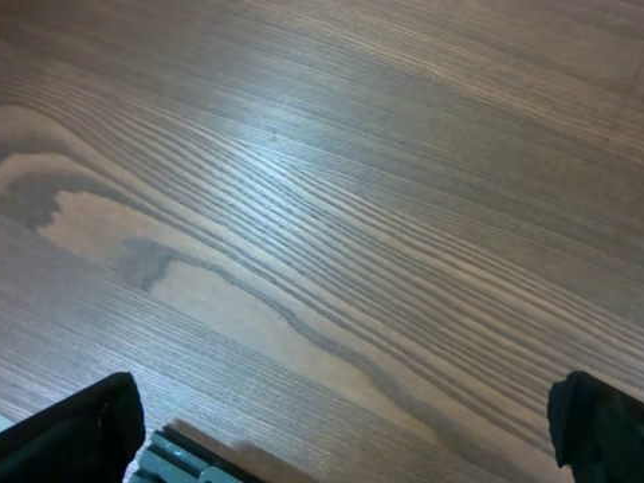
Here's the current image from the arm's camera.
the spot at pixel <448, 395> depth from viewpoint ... 32.6 cm
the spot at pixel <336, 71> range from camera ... 39.1 cm
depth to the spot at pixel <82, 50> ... 44.2 cm
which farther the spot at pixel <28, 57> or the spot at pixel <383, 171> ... The spot at pixel <28, 57>
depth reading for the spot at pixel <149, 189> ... 40.1 cm
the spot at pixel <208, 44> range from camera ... 41.9 cm
